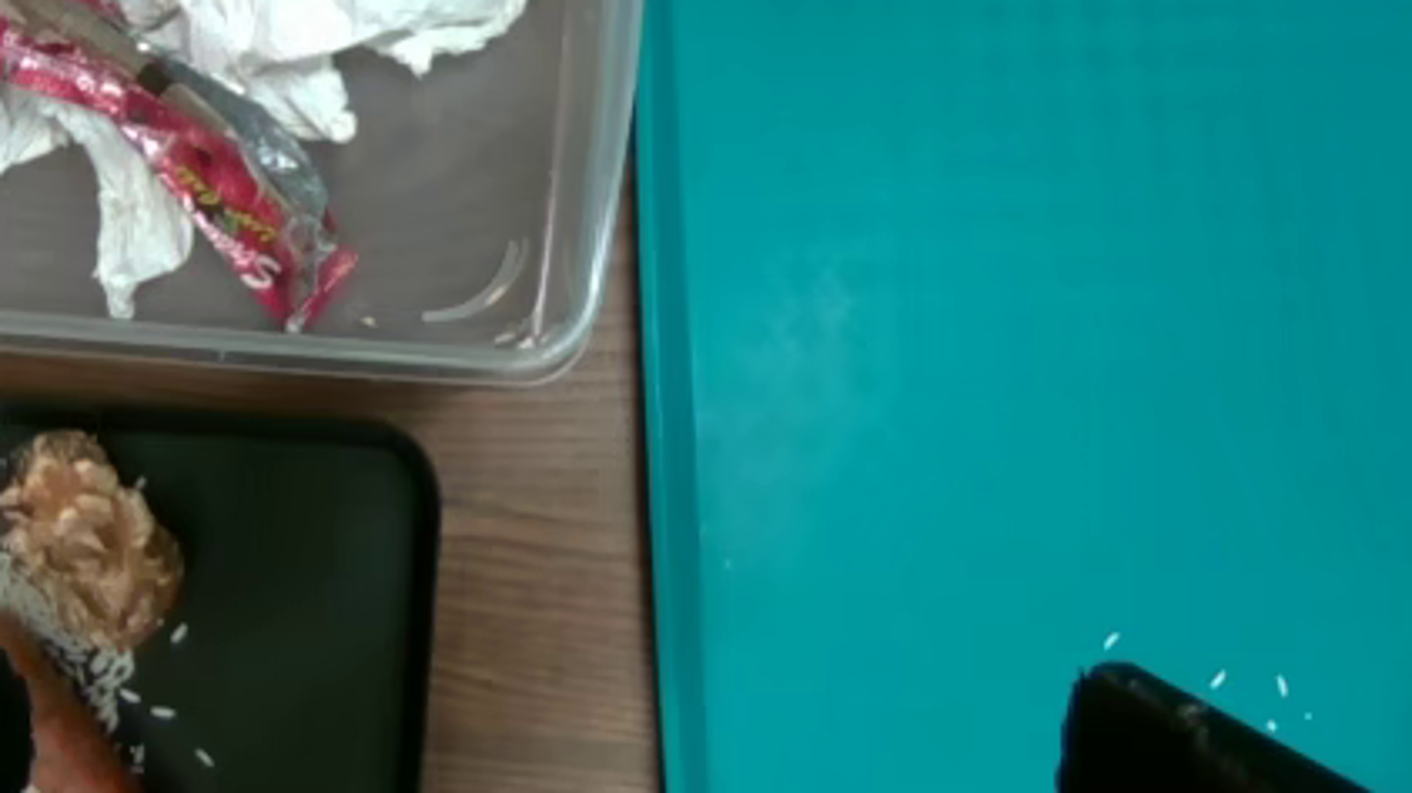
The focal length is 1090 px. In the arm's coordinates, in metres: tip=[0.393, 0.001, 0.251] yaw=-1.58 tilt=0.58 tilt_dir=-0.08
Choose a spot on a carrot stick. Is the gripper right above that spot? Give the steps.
Carrot stick: at (95, 771)
Spot straight below the gripper: (505, 527)
Gap right in the picture ~ -0.119 m
Gap up in the picture ~ -0.071 m
Picture right, in the arm's axes = (cos(yaw), sin(yaw)) = (cos(-1.58), sin(-1.58)) = (-0.009, -1.000)
Picture up, in the arm's axes = (-sin(yaw), cos(yaw)) = (1.000, -0.009)
Move = gap right * picture right + gap up * picture up = -0.119 * (-0.009, -1.000) + (-0.071) * (1.000, -0.009) = (-0.070, 0.120) m
Target = tip + move = (0.393, 0.001) + (-0.070, 0.120) = (0.323, 0.121) m
Distance to move = sqrt((-0.070)**2 + 0.120**2) = 0.139 m
Lined up (within 0.02 m)? 0.139 >= 0.02, so no
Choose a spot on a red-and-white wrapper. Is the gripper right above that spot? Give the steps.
Red-and-white wrapper: at (162, 138)
Spot straight below the gripper: (505, 527)
Gap right in the picture ~ -0.105 m
Gap up in the picture ~ 0.115 m
Picture right, in the arm's axes = (cos(yaw), sin(yaw)) = (cos(-1.58), sin(-1.58)) = (-0.009, -1.000)
Picture up, in the arm's axes = (-sin(yaw), cos(yaw)) = (1.000, -0.009)
Move = gap right * picture right + gap up * picture up = -0.105 * (-0.009, -1.000) + 0.115 * (1.000, -0.009) = (0.116, 0.104) m
Target = tip + move = (0.393, 0.001) + (0.116, 0.104) = (0.509, 0.105) m
Distance to move = sqrt(0.116**2 + 0.104**2) = 0.156 m
Lined up (within 0.02 m)? 0.156 >= 0.02, so no
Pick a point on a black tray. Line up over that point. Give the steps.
Black tray: at (329, 620)
Spot straight below the gripper: (505, 527)
Gap right in the picture ~ -0.055 m
Gap up in the picture ~ -0.030 m
Picture right, in the arm's axes = (cos(yaw), sin(yaw)) = (cos(-1.58), sin(-1.58)) = (-0.009, -1.000)
Picture up, in the arm's axes = (-sin(yaw), cos(yaw)) = (1.000, -0.009)
Move = gap right * picture right + gap up * picture up = -0.055 * (-0.009, -1.000) + (-0.030) * (1.000, -0.009) = (-0.030, 0.055) m
Target = tip + move = (0.393, 0.001) + (-0.030, 0.055) = (0.363, 0.056) m
Distance to move = sqrt((-0.030)**2 + 0.055**2) = 0.063 m
Lined up already (within 0.02 m)? 0.063 >= 0.02, so no
